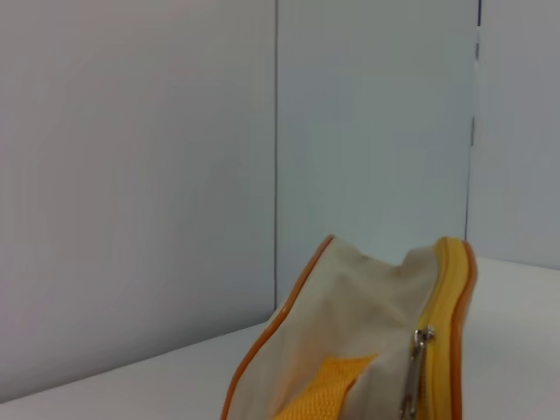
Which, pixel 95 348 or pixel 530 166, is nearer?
pixel 95 348

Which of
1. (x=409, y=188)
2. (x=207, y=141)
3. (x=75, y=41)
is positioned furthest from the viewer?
(x=409, y=188)

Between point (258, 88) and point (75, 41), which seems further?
point (258, 88)

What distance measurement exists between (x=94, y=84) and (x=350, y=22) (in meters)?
0.306

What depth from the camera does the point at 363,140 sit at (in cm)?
64.6

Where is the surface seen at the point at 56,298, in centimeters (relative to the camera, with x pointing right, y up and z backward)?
(-17.8, -7.1, -43.9)

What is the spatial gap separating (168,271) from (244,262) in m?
0.088

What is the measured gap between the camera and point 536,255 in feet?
2.489

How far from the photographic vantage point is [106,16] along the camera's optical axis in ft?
1.418

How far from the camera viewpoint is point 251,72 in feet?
1.735

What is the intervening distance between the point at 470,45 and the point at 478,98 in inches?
2.91

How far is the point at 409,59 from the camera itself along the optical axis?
0.675 metres

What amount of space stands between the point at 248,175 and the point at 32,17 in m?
0.237

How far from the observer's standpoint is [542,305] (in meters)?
0.607

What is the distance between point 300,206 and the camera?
0.597 m

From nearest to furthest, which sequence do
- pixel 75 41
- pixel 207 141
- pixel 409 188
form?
pixel 75 41 → pixel 207 141 → pixel 409 188

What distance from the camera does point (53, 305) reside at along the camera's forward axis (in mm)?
438

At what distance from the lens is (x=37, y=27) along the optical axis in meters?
0.401

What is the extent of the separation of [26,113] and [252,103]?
0.212 m

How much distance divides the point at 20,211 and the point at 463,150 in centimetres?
60.7

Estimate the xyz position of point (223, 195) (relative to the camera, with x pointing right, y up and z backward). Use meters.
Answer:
(-0.050, 0.017, -0.528)

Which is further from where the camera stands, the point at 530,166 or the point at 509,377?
the point at 530,166

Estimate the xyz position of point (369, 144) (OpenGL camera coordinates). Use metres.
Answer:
(0.117, 0.083, -0.654)
